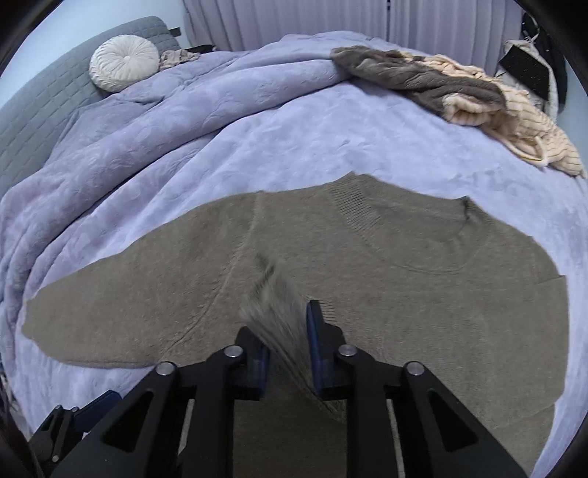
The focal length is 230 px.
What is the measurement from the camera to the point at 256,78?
321mm

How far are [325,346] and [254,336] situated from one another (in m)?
0.030

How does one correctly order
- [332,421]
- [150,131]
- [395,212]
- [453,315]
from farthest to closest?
[150,131] → [395,212] → [453,315] → [332,421]

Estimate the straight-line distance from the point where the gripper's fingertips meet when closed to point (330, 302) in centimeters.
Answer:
5.1

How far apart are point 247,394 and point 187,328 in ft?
0.389

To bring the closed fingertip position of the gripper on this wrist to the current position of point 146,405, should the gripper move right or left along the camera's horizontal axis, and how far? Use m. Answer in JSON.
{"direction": "left", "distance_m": 0.046}

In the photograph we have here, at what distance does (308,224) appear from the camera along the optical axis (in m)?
0.205

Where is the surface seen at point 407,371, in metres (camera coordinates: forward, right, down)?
(0.062, 0.041, 0.041)

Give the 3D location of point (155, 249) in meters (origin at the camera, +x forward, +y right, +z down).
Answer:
(0.203, -0.135, -0.002)

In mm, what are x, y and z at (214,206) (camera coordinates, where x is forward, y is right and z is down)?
(223, -76, -47)

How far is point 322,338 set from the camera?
0.285 feet

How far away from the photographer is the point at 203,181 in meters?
0.262

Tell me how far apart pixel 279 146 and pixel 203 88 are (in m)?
0.209

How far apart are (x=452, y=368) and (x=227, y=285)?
200 millimetres

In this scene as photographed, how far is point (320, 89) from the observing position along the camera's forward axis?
15.41 inches

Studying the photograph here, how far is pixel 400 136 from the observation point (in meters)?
0.265

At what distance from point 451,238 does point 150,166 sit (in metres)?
0.407

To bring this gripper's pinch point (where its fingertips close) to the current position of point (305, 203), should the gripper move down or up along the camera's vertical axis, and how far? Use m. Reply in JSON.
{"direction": "up", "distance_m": 0.083}

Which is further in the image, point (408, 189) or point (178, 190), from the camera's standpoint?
point (178, 190)

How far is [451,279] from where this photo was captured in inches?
6.39

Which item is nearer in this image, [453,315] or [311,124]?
[453,315]

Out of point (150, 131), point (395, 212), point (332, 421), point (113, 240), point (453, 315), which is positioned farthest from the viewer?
point (150, 131)

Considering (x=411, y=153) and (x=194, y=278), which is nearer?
(x=194, y=278)

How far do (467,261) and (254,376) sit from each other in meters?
0.210

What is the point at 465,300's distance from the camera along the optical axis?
0.493 ft

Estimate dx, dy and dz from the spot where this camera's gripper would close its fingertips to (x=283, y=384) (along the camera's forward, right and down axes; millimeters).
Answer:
(13, -4, 59)

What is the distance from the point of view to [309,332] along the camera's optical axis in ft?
0.303
